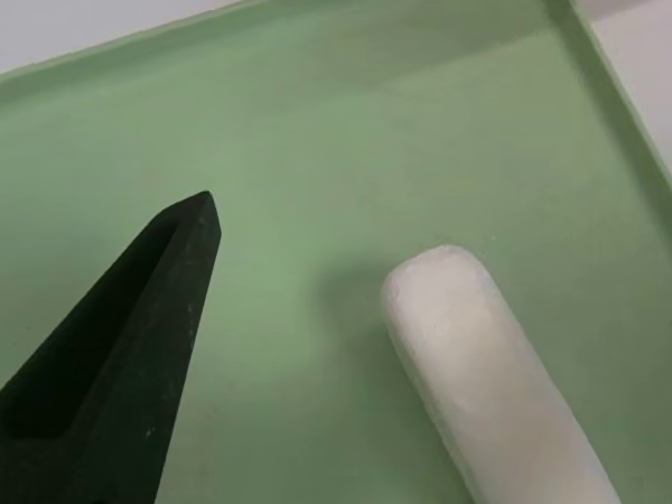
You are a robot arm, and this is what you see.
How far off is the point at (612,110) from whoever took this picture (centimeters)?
I'd say 24.9 centimeters.

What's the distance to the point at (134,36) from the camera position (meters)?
The depth is 0.261 meters.

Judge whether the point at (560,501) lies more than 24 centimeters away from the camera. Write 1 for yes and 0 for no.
0

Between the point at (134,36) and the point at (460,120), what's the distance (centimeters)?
That's roughly 11.8 centimeters.

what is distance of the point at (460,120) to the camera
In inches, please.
10.0 inches or so.

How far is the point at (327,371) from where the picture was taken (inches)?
9.1 inches.

